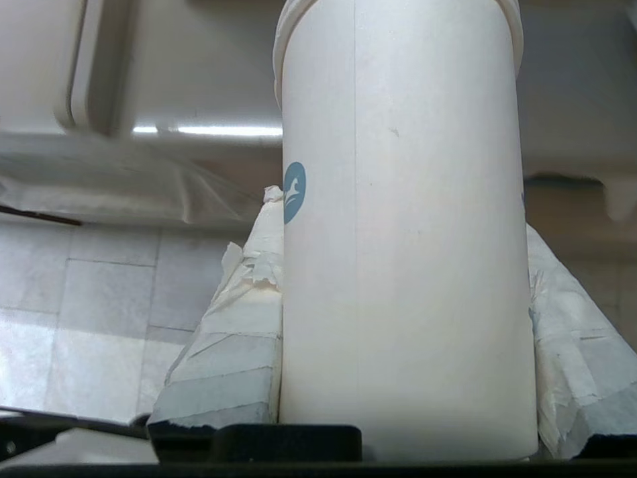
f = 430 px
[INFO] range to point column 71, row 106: 37.1cm
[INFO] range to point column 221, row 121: 35.8cm
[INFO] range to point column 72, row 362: 146.1cm
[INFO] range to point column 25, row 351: 152.0cm
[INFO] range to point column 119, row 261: 145.1cm
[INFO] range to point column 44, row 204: 104.1cm
